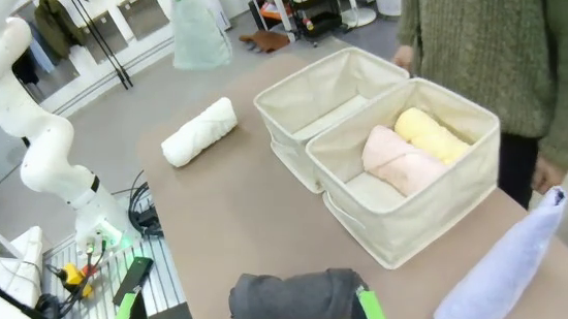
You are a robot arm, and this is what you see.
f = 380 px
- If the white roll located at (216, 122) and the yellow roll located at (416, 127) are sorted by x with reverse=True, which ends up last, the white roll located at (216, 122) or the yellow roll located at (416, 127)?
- The white roll.
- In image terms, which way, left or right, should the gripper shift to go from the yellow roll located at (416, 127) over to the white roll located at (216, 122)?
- Left.
